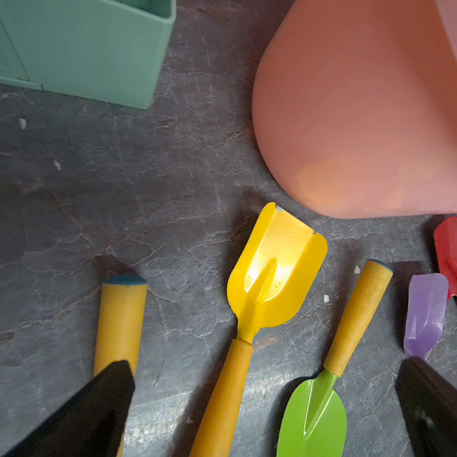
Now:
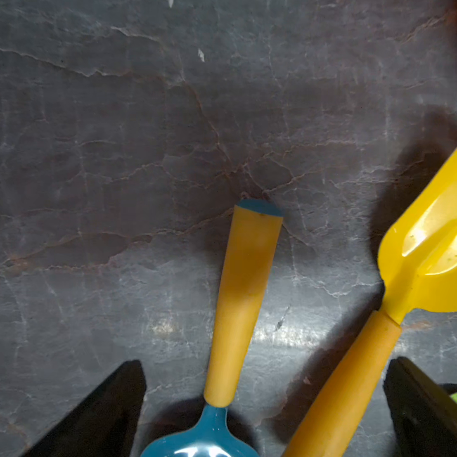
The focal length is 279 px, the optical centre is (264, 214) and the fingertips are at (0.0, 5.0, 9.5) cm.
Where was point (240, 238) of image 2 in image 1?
[110, 310]
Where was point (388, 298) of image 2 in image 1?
[241, 326]
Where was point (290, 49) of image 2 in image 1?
[137, 156]
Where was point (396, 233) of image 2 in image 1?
[237, 277]
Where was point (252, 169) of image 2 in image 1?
[115, 250]
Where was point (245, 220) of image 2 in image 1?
[113, 294]
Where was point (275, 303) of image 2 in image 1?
[151, 360]
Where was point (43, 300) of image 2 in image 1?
out of view
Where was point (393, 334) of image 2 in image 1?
[247, 352]
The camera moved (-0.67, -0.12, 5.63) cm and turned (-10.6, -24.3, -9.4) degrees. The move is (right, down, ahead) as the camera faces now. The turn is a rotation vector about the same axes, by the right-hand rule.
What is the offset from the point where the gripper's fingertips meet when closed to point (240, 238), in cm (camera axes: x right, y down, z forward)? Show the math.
Same point in image 1: (110, 310)
Lens distortion: small
Corrected for the turn = (110, 310) rotated by (10.6, 24.3, 9.4) degrees = (237, 233)
Parallax in y = 233 - 238 = -5 px, too small to triangulate
Estimated depth ≈ 13.6 cm
Right of the camera = (x - centre x) * depth / focal length = (240 - 264) * 13.6 / 279 = -1.2 cm
Down from the camera = (y - centre y) * depth / focal length = (238 - 214) * 13.6 / 279 = 1.2 cm
Offset = (right, down, depth) - fingertips = (-1.2, 1.2, 13.6) - (0.0, 5.0, 9.5) = (-1.2, -3.8, 4.1) cm
Would closing now pinch that exact spot? no
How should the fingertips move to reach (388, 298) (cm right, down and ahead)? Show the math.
Same point in image 1: (241, 326)
Lens distortion: small
Corrected for the turn = (241, 326) rotated by (10.6, 24.3, 9.4) degrees = (347, 277)
Parallax in x = 347 - 388 = -41 px
Pixels from centre = 347 - 264 = 83 px
Depth = (focal length * move right - pixels from centre * move ahead) / parallax = (279 * (-0.67) - 83 * 5.63) / (-41) = (-186.93 - 467.29) / (-41) = -654.22 / (-41) = 16.0 cm
Right of the camera ≈ 7.1 cm
Down from the camera ≈ 4.5 cm
Offset = (right, down, depth) - fingertips = (7.1, 4.5, 16.0) - (0.0, 5.0, 9.5) = (7.1, -0.5, 6.5) cm
Would closing now pinch that exact spot? no
